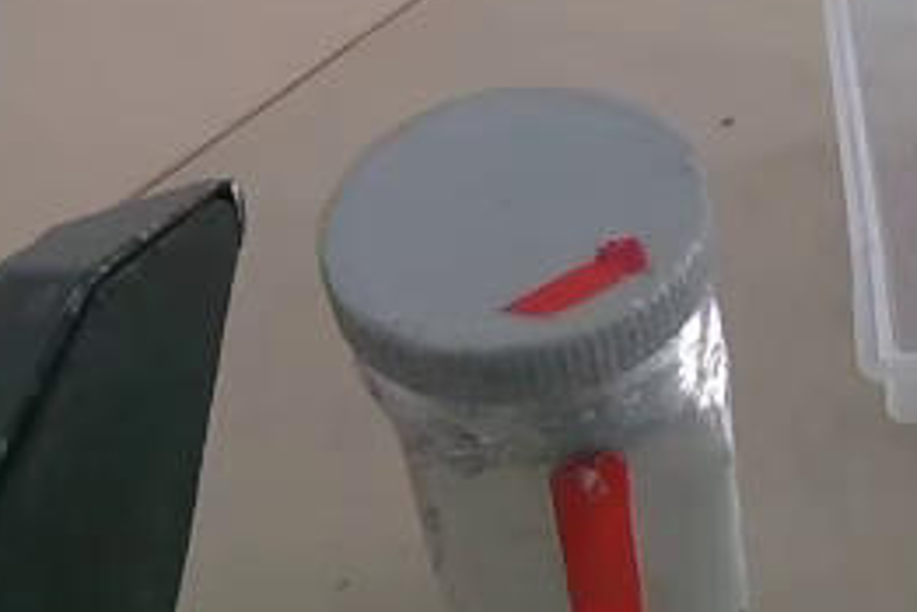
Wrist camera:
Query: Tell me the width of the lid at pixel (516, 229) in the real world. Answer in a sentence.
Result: The real-world width of the lid at pixel (516, 229) is close to 4.6 cm.
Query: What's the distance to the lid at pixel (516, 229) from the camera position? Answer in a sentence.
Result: Looking through the camera, the lid at pixel (516, 229) is about 16.5 cm away.
